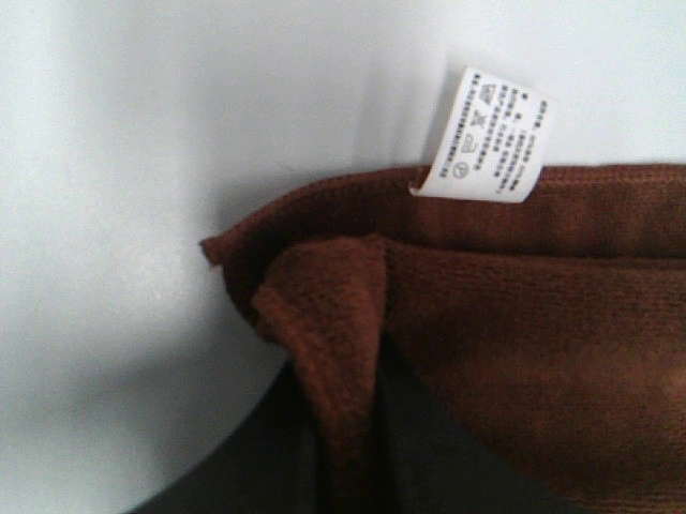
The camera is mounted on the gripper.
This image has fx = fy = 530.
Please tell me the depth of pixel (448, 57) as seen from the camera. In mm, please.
125

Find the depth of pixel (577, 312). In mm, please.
133

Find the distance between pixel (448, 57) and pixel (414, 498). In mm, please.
98

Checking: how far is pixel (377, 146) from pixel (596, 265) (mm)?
65

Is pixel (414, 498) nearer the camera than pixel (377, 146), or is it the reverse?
pixel (414, 498)

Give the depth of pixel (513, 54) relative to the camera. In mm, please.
129

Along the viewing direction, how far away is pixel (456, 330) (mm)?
130

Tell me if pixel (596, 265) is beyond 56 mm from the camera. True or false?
True

